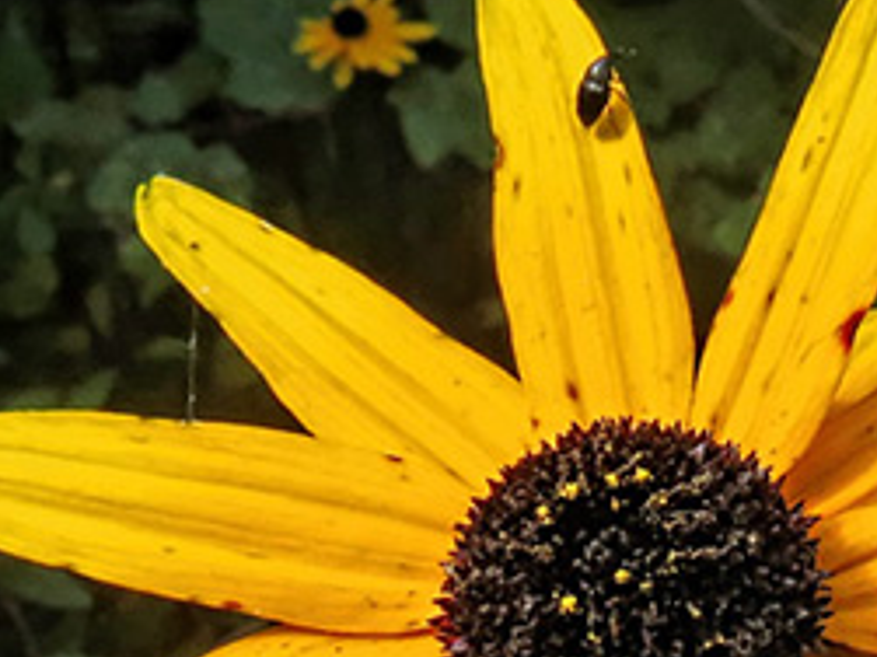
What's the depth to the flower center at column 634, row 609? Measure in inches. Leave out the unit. 4.3
